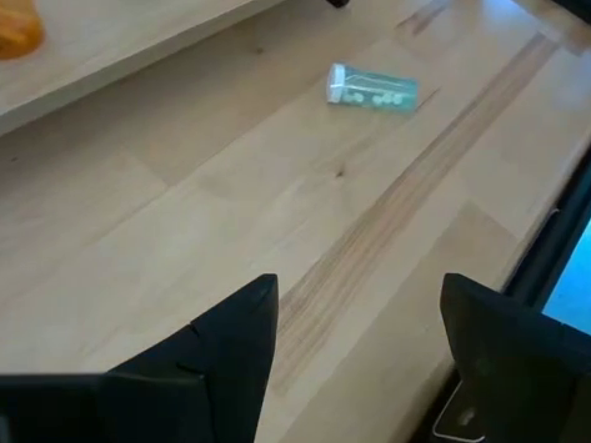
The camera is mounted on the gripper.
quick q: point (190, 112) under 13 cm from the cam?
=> no
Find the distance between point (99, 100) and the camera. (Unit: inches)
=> 10.5 in from the camera.
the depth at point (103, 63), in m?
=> 0.223 m.
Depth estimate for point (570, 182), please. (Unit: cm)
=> Its depth is about 30.5 cm.
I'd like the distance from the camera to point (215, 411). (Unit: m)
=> Approximately 0.065 m.
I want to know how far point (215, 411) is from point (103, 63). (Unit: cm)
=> Approximately 21.5 cm.
